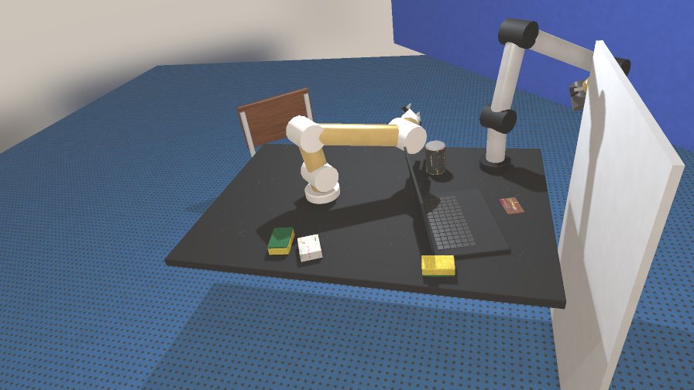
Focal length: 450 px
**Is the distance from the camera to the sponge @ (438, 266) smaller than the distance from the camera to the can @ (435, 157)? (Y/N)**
Y

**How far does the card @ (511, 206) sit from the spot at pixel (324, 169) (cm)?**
63

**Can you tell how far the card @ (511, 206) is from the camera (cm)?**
146

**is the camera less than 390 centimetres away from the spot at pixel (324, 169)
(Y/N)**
Y

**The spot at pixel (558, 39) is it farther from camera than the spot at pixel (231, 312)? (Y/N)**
N

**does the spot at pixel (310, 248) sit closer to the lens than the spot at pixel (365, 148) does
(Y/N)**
Y

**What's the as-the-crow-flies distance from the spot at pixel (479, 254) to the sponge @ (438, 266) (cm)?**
14

